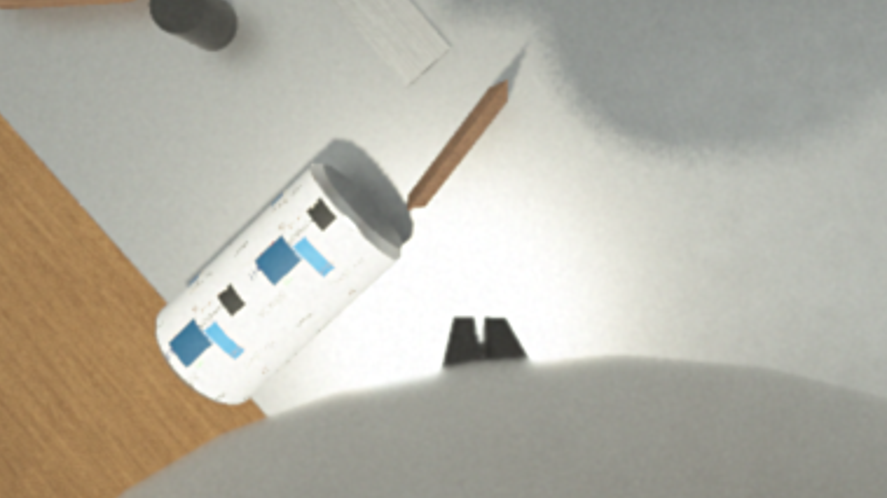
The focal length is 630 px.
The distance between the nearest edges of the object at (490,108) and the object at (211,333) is 17 mm.
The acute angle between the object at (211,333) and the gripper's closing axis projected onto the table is 43°.
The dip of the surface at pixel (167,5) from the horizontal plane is 0°.
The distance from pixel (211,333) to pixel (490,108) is 170 mm.
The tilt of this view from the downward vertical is 7°.
